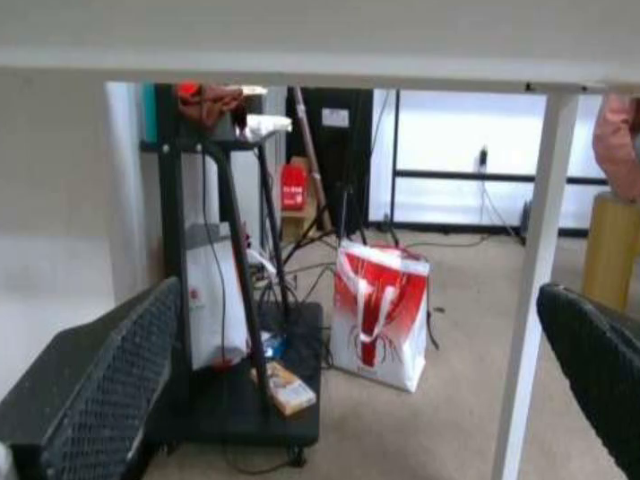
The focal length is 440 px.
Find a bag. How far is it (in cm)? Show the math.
Location: (379, 328)
Endpoints: (333, 313), (426, 319)
Size in pixels = √((426 - 333)² + (319 - 313)²) = 93 px
Physical size ≈ 28.6 cm
Depth = focal length · physical size / size in pixels = 440 · 28.6 / 93 = 135.3 cm
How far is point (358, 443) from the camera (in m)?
1.126
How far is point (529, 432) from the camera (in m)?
1.169
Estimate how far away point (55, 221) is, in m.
0.849
